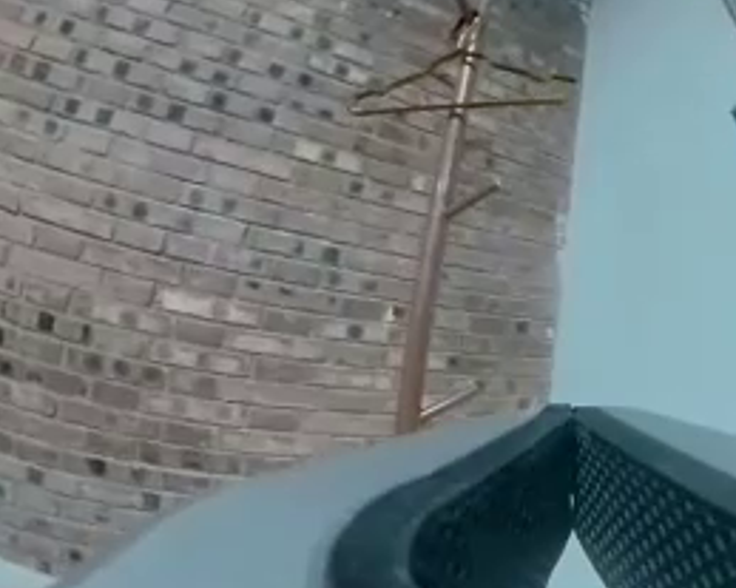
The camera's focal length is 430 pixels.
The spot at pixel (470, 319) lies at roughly 1172 mm from the camera.
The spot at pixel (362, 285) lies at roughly 1108 mm from the camera.
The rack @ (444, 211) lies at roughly 577 mm from the camera.
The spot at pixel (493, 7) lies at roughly 1150 mm from the camera.
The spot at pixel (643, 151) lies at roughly 928 mm from the camera.
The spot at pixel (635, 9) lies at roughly 986 mm from the camera.
